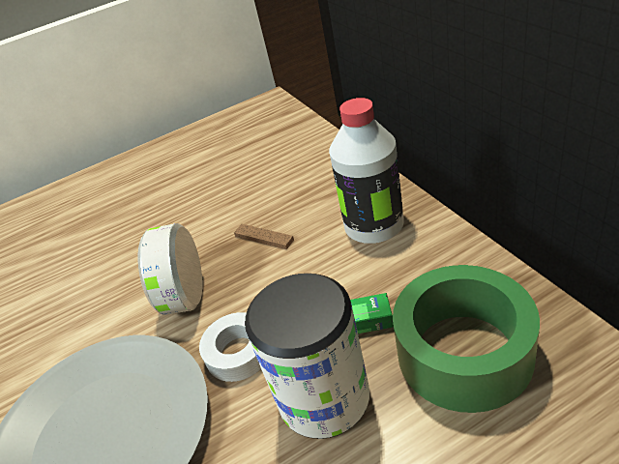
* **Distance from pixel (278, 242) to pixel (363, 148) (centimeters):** 14.8 centimeters
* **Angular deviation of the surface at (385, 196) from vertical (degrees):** 0 deg
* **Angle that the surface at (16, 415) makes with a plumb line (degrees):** 66 deg
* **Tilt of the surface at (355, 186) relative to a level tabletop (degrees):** 90 deg
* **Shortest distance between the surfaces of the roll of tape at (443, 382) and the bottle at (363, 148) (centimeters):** 10.2 centimeters
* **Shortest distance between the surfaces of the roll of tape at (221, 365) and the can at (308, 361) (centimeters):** 2.8 centimeters
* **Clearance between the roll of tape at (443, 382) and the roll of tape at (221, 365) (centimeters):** 11.2 centimeters
